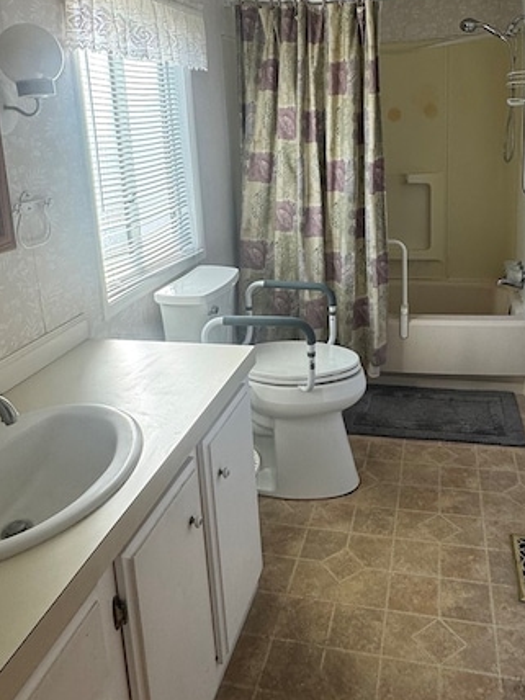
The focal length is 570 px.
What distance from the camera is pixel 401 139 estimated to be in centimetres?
347

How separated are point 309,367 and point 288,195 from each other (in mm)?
1009

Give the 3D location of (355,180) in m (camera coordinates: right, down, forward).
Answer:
(0.47, -0.86, 2.71)

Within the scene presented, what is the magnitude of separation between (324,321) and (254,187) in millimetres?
781

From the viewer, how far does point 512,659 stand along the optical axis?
171 centimetres

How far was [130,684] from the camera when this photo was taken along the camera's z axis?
1.21 meters

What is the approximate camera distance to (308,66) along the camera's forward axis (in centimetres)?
256

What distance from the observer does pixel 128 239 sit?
2.04 meters

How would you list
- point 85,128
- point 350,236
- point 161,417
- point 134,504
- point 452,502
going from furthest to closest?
point 350,236 > point 452,502 > point 85,128 > point 161,417 > point 134,504

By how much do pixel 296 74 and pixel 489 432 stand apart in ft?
6.38

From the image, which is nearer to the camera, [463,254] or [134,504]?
[134,504]

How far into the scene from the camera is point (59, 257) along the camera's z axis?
166 cm

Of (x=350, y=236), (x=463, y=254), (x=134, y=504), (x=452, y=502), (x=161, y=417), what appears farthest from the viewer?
(x=463, y=254)

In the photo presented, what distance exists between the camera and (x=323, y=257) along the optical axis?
2.87 m

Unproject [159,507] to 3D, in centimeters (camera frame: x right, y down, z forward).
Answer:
(-20, 29, 123)

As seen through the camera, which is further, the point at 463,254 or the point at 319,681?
the point at 463,254

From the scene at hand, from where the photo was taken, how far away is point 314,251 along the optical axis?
112 inches

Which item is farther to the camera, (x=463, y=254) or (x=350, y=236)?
(x=463, y=254)

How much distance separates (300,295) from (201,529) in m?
1.64

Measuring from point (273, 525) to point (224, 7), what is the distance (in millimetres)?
2390

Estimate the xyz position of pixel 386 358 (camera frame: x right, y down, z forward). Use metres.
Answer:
(0.70, 0.02, 3.16)

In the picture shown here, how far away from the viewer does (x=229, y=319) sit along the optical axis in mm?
2222

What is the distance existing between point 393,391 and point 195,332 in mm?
1367
